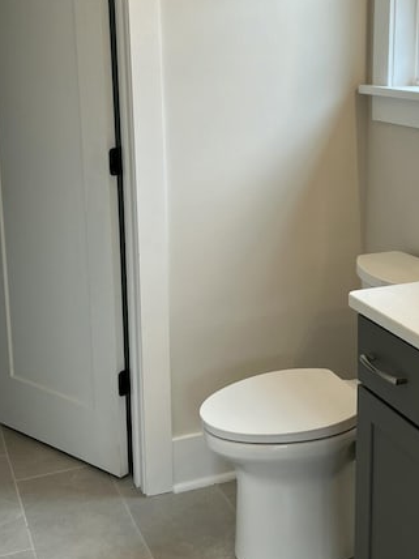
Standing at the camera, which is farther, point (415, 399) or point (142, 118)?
point (142, 118)

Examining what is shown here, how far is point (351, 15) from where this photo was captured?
272 centimetres

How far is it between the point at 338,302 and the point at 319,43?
0.90 metres

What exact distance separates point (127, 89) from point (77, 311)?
0.81 metres

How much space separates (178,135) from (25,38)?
0.64 meters

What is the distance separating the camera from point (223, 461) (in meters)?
2.94

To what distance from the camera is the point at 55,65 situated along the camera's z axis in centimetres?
272

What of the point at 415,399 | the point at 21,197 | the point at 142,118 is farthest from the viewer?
the point at 21,197

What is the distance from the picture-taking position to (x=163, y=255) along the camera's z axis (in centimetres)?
268

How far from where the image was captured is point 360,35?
275 centimetres

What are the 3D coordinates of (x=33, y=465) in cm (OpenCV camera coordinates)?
(-61, 64, 310)

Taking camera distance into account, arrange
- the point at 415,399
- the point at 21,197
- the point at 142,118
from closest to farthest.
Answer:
the point at 415,399
the point at 142,118
the point at 21,197

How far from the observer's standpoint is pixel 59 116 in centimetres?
276

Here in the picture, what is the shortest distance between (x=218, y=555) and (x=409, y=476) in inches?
38.3

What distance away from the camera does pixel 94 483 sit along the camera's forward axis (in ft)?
9.73

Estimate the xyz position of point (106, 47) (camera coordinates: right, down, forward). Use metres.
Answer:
(-0.32, -0.71, 2.57)

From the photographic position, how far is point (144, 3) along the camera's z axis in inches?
96.3

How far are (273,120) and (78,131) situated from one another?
626 millimetres

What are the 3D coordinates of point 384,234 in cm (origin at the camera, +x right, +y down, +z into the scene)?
(59, -15, 284)

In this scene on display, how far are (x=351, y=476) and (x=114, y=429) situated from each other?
874 mm

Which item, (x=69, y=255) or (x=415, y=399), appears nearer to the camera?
(x=415, y=399)

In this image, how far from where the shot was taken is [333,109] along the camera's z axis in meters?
2.79

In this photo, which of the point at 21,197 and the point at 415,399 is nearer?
the point at 415,399
